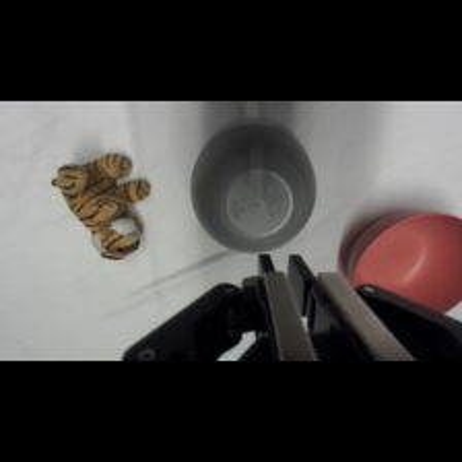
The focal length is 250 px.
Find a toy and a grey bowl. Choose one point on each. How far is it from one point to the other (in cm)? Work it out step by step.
Toy: at (91, 190), depth: about 30.4 cm
Grey bowl: at (254, 184), depth: about 29.3 cm
Offset in the image plane: about 19.8 cm
Depth offset = 30.4 - 29.3 = 1.1 cm
Total distance = sqrt(offset in the image plane^2 + depth offset^2) = sqrt(19.8^2 + 1.1^2) = 19.8 cm
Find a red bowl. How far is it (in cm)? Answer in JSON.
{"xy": [415, 256], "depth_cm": 40.1}
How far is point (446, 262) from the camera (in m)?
0.383
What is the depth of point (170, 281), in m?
0.409
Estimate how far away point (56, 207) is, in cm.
35.7
